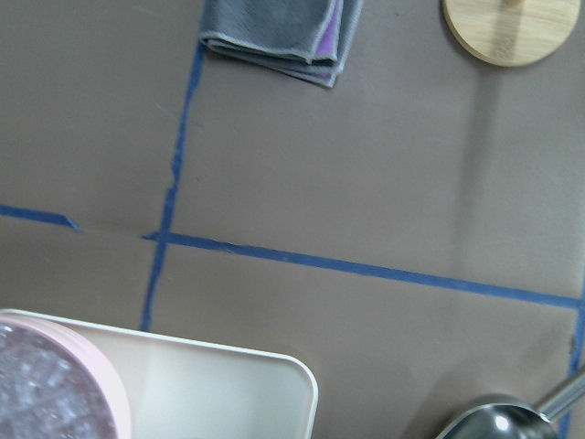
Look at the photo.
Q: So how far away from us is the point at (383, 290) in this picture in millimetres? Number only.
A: 395
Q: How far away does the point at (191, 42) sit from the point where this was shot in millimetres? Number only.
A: 393
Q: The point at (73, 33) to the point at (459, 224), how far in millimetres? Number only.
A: 400
